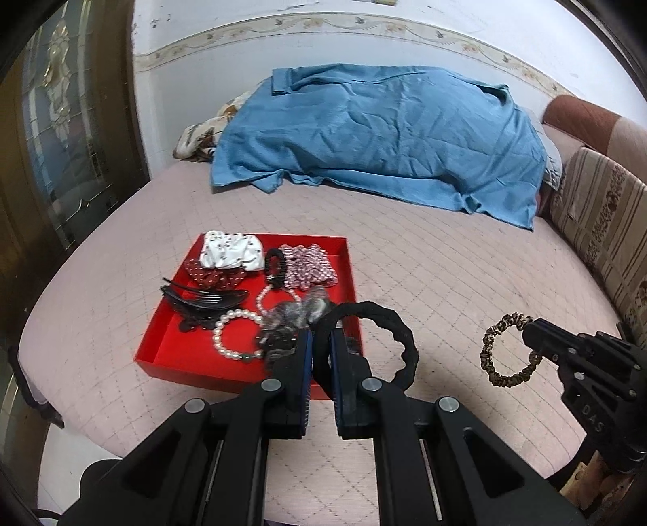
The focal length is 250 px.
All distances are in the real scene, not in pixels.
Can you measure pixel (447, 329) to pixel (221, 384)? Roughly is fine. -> approx. 276 millimeters
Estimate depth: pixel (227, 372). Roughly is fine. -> approx. 230 millimeters
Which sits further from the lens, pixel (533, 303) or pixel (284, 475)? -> pixel (533, 303)
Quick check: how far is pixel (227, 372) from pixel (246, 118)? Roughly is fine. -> approx. 699 millimeters
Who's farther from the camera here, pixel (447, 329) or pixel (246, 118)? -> pixel (246, 118)
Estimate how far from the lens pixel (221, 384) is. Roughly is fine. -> approx. 203 millimeters
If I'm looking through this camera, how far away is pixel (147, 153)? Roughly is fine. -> approx. 876 millimeters
